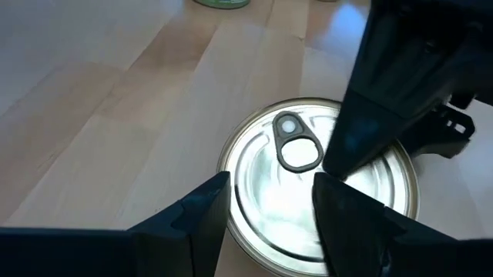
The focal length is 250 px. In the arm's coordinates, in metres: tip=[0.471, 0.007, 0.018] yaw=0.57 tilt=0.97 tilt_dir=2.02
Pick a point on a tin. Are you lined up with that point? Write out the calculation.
Tin: pixel (271, 221)
Where the gripper would land if it went straight down: (271, 184)
Gap right in the picture ~ -0.002 m
Gap up in the picture ~ -0.018 m
Picture right, in the arm's axes = (cos(yaw), sin(yaw)) = (cos(0.57), sin(0.57)) = (0.842, 0.540)
Picture up, in the arm's axes = (-sin(yaw), cos(yaw)) = (-0.540, 0.842)
Move = gap right * picture right + gap up * picture up = -0.002 * (0.842, 0.540) + (-0.018) * (-0.540, 0.842) = (0.008, -0.016) m
Target = tip + move = (0.471, 0.007) + (0.008, -0.016) = (0.479, -0.009) m
Length of the move = sqrt(0.008**2 + (-0.016)**2) = 0.018 m
Lined up (within 0.02 m)? 0.018 < 0.02, so yes
